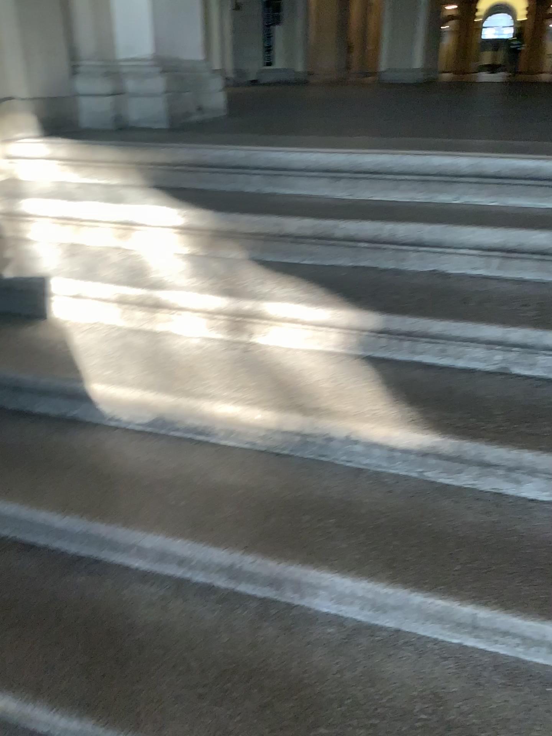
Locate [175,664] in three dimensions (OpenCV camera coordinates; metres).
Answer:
(-0.18, 0.55, 1.10)

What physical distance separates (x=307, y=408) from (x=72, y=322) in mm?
819

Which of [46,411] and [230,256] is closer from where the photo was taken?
[46,411]

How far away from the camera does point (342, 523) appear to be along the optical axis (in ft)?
4.04

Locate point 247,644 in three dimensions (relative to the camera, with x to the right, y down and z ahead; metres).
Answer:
(-0.05, 0.53, 1.14)

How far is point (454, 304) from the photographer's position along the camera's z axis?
4.99 feet

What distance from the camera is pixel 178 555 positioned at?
4.12 feet

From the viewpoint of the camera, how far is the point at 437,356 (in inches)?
61.3

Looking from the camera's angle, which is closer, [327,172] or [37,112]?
[327,172]

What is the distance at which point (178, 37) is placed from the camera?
113 inches

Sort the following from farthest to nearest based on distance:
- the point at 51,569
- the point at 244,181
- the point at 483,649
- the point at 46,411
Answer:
1. the point at 244,181
2. the point at 46,411
3. the point at 51,569
4. the point at 483,649

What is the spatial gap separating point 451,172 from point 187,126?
4.54 ft

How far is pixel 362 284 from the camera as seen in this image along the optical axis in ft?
5.38

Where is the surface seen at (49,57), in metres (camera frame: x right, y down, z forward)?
(-0.89, -1.19, 2.42)

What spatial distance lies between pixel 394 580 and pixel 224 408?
54 centimetres

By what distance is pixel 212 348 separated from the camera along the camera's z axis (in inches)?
64.3

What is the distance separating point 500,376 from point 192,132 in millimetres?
1675

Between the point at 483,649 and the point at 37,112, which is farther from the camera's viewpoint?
the point at 37,112

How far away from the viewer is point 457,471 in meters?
1.35

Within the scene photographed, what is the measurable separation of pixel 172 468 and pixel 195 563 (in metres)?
0.23

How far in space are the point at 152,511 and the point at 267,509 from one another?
0.78ft

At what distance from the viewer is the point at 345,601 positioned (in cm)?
117

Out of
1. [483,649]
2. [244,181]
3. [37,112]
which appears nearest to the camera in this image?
[483,649]
